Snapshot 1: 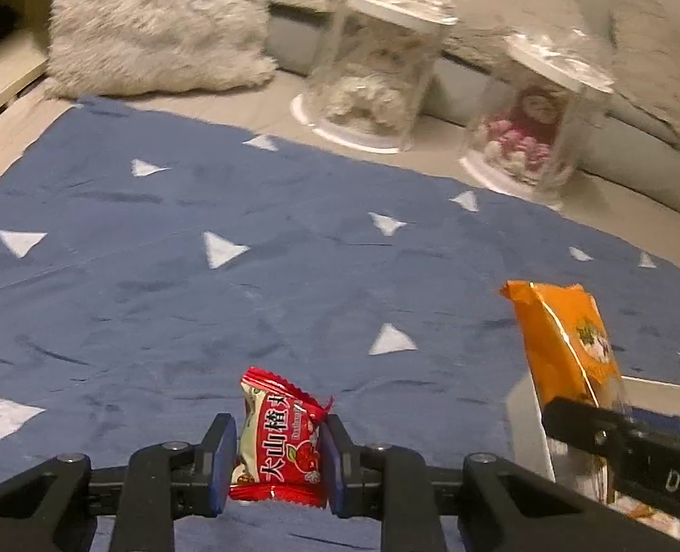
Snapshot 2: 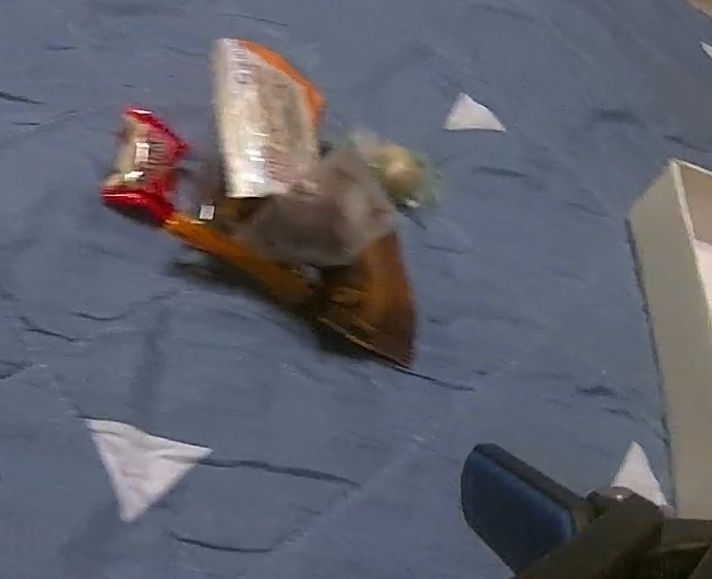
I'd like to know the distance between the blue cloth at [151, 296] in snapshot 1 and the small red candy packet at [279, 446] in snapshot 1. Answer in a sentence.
The direct distance between the blue cloth at [151, 296] in snapshot 1 and the small red candy packet at [279, 446] in snapshot 1 works out to 25.6 cm.
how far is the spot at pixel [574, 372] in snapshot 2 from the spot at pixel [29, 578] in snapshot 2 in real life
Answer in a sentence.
The 3D distance between the spot at pixel [29, 578] in snapshot 2 and the spot at pixel [574, 372] in snapshot 2 comes to 26.1 cm.
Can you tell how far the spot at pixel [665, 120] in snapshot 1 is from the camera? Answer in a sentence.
The range from the camera to the spot at pixel [665, 120] in snapshot 1 is 86.3 cm.
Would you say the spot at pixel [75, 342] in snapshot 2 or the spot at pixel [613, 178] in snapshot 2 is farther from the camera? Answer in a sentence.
In terms of distance to the camera, between the spot at pixel [75, 342] in snapshot 2 and the spot at pixel [613, 178] in snapshot 2 the larger belongs to the spot at pixel [613, 178] in snapshot 2.
